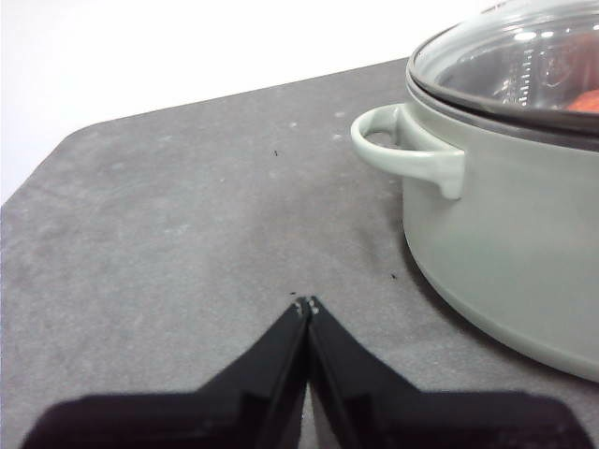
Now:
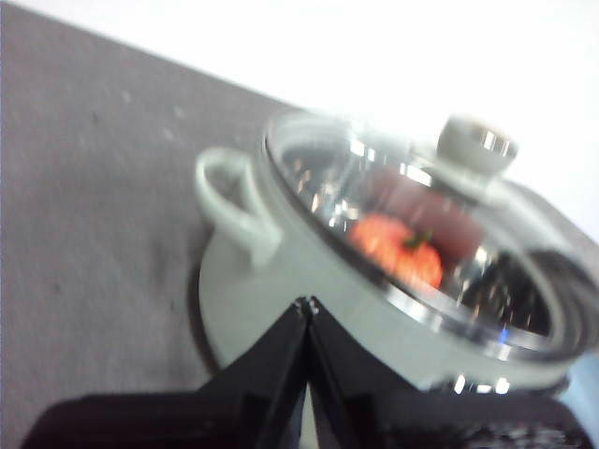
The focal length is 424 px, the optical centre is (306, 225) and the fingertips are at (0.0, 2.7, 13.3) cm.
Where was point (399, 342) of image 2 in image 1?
out of view
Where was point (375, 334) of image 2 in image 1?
out of view
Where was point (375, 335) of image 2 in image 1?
out of view
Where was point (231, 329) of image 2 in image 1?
[456, 274]
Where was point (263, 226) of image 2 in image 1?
[442, 154]
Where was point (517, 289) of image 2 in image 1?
out of view
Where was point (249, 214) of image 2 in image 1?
[422, 150]
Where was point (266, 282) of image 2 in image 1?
[470, 209]
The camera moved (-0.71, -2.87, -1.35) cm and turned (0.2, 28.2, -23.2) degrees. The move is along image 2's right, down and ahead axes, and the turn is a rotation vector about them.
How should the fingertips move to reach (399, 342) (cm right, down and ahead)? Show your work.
In image 1: out of view, so can't triangulate
Estimated depth: about 20.1 cm
Right of the camera = (x - centre x) * depth / focal length = (399 - 306) * 20.1 / 424 = 4.4 cm
Down from the camera = (y - centre y) * depth / focal length = (342 - 225) * 20.1 / 424 = 5.5 cm
Offset = (right, down, depth) - fingertips = (4.4, 5.5, 20.1) - (0.0, 2.7, 13.3) = (4.4, 2.8, 6.8) cm
Between the fingers? no
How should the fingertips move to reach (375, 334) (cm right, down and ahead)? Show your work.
In image 1: out of view, so can't triangulate
Estimated depth: about 20.3 cm
Right of the camera = (x - centre x) * depth / focal length = (375 - 306) * 20.3 / 424 = 3.3 cm
Down from the camera = (y - centre y) * depth / focal length = (334 - 225) * 20.3 / 424 = 5.2 cm
Offset = (right, down, depth) - fingertips = (3.3, 5.2, 20.3) - (0.0, 2.7, 13.3) = (3.3, 2.5, 7.0) cm
Between the fingers? no
